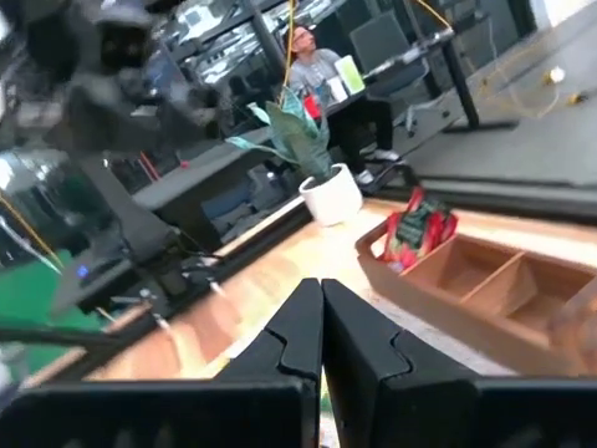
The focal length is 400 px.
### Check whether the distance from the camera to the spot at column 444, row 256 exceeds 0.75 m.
Nope

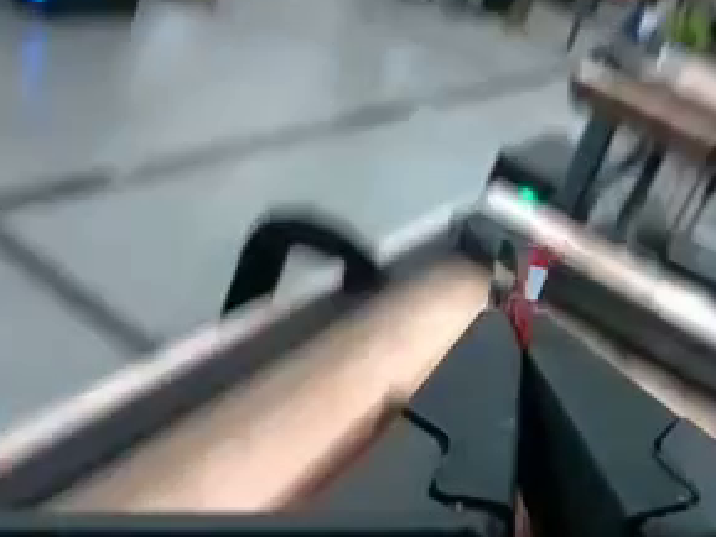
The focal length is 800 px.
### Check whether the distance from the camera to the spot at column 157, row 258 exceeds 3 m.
Nope

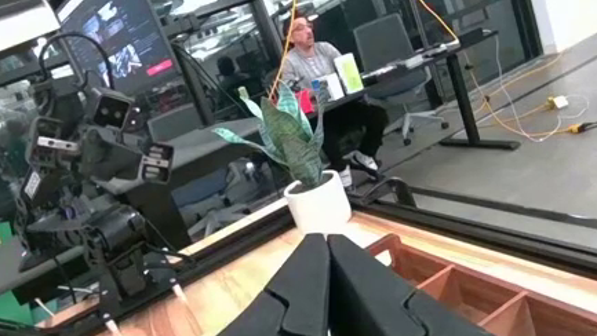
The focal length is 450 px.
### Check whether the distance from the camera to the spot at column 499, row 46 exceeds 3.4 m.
Yep

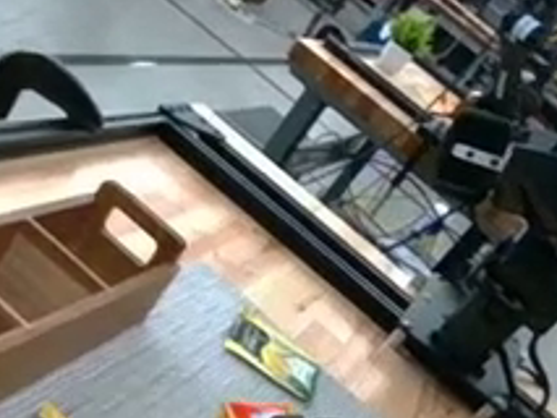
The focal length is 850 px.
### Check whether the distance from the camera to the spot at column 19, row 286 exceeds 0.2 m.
Yep

